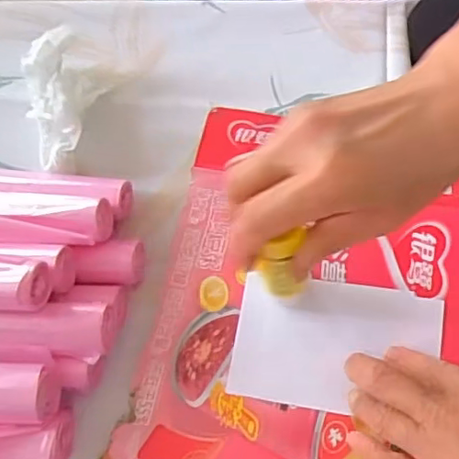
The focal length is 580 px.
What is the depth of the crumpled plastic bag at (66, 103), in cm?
41.9
